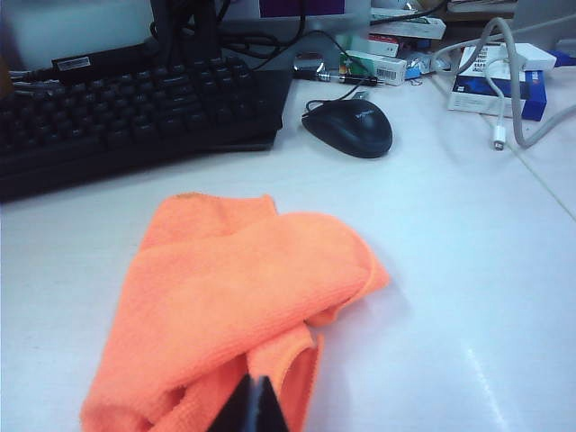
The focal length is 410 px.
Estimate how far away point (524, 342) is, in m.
0.231
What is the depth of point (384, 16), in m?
0.587
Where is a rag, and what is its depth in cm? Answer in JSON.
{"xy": [244, 298], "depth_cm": 22.5}
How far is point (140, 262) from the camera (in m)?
0.255
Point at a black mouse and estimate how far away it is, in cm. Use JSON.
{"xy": [350, 126], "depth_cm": 39.2}
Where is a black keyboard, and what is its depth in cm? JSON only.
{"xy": [127, 108], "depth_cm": 40.4}
